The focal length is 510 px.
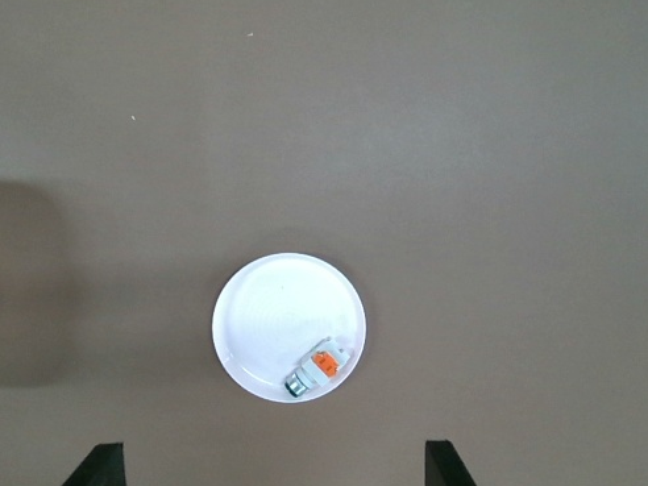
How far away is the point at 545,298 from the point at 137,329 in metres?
0.51

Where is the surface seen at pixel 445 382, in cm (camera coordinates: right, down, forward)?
(15.3, 17.6, 63.9)

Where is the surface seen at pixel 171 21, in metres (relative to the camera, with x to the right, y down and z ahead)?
(-0.175, -0.254, 0.589)

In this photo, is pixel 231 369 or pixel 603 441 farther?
pixel 603 441

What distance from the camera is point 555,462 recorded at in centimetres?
65.4

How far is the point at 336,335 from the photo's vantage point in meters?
0.62

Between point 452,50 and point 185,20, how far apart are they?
0.31 m

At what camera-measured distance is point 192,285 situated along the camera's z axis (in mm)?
617

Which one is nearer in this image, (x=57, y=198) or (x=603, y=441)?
(x=57, y=198)

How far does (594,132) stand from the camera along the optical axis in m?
0.62

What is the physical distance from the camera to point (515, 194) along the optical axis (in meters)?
0.62

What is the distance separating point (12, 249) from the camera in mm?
605

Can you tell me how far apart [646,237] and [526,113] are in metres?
0.21

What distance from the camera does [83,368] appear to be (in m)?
0.62

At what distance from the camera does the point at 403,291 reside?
0.63m

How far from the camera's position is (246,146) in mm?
604

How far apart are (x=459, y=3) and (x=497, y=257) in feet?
0.98

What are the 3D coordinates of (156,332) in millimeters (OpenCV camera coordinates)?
(-208, 111, 621)

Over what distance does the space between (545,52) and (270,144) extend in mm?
338

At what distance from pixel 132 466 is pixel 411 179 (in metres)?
0.51
